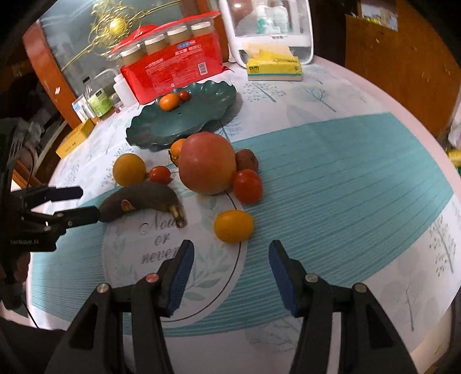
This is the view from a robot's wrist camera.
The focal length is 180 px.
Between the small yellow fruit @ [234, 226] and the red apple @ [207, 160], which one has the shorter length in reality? The small yellow fruit.
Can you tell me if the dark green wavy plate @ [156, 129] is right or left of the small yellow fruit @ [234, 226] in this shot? Left.
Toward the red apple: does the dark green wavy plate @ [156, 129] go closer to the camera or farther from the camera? Closer.
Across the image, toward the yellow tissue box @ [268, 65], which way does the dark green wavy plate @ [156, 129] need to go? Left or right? Right.
